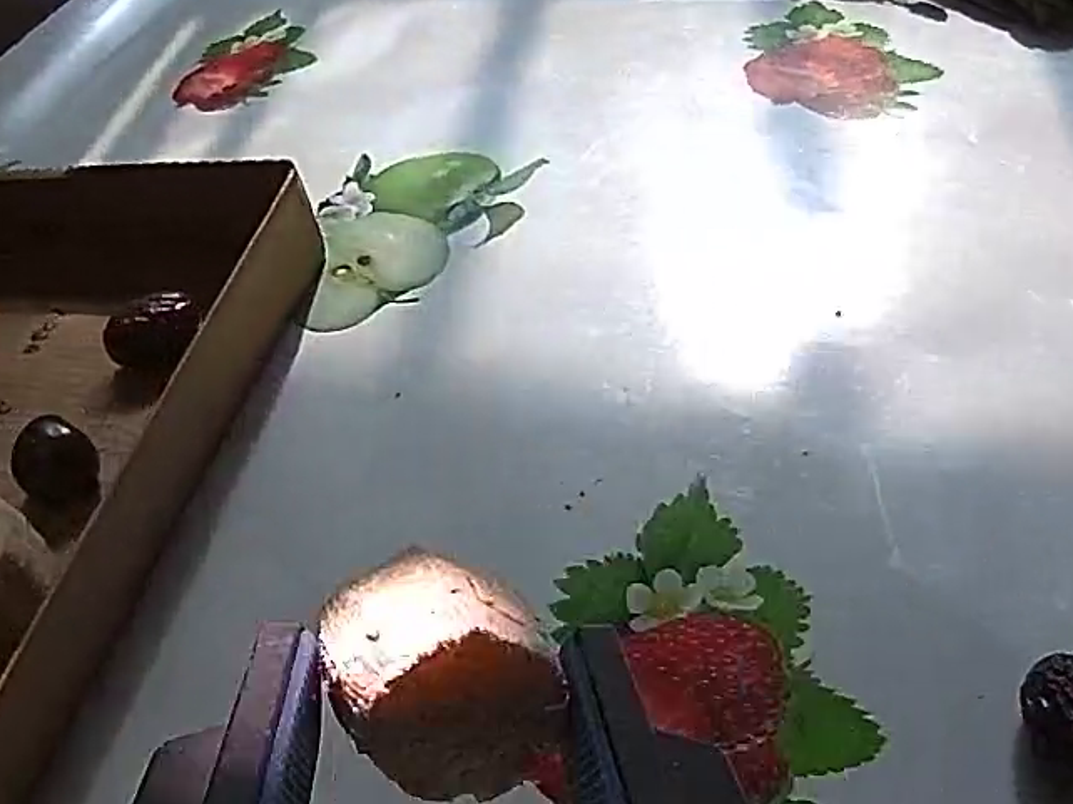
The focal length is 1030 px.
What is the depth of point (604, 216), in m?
0.315
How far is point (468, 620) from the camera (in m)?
0.109
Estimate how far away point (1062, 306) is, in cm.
24.3
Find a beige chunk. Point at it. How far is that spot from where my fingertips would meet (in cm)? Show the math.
Where the fingertips would meet: pixel (435, 666), depth ≈ 12.9 cm
Beige chunk: pixel (438, 666), depth ≈ 10.5 cm
Ahead = object depth - fingertip depth = 10.5 - 12.9 = -2.4 cm
Right of the fingertips ≈ 0.0 cm
Down from the fingertips ≈ -0.7 cm
Total distance = sqrt(ahead^2 + right^2 + down^2) = sqrt((-2.4)^2 + 0.0^2 + (-0.7)^2) = 2.5 cm
